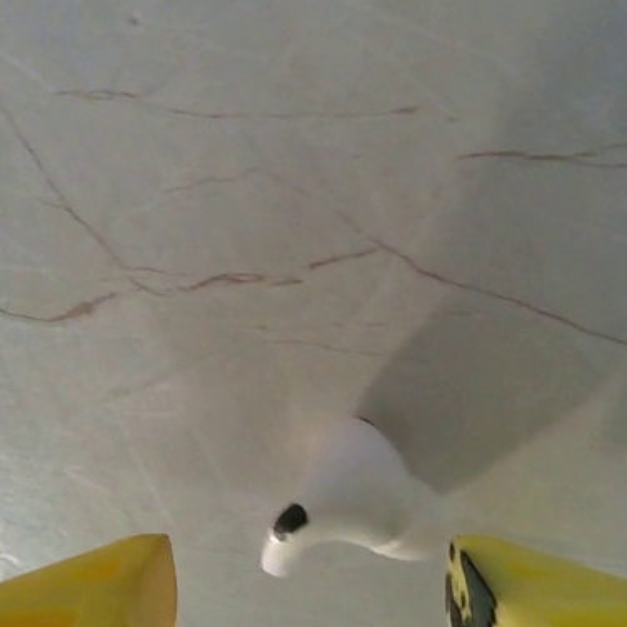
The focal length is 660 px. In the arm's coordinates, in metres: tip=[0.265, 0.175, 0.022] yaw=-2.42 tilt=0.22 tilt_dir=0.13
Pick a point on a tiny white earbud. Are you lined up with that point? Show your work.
Tiny white earbud: at (349, 504)
Where the gripper would land: (321, 522)
Offset right in the picture ~ 0.005 m
Offset up in the picture ~ 0.004 m
Picture right, in the arm's axes = (cos(yaw), sin(yaw)) = (cos(-2.42), sin(-2.42)) = (-0.751, -0.661)
Picture up, in the arm's axes = (-sin(yaw), cos(yaw)) = (0.661, -0.751)
Move = offset right * picture right + offset up * picture up = 0.005 * (-0.751, -0.661) + 0.004 * (0.661, -0.751) = (-0.001, -0.006) m
Goal = tip + move = (0.265, 0.175) + (-0.001, -0.006) = (0.264, 0.169) m
Distance to move = sqrt((-0.001)**2 + (-0.006)**2) = 0.006 m
Lined up (within 0.02 m)? 0.006 < 0.02, so yes
